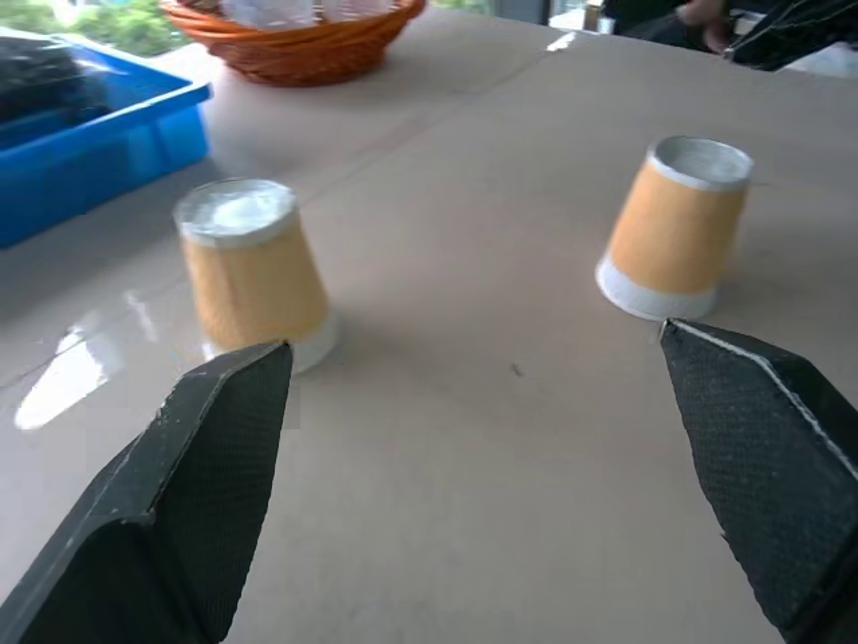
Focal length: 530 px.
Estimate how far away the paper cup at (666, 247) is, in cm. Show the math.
True size: about 9.7 cm
Opposite edges: (645, 317), (700, 138)
Size in pixels = sqrt((700 - 645)^2 + (317 - 138)^2) = 187 px
Distance from the camera = focal length * true size / size in pixels = 530 * 9.7 / 187 = 27.5 cm
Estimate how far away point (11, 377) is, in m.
0.270
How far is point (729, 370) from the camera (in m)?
0.077
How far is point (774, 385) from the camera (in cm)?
7.0
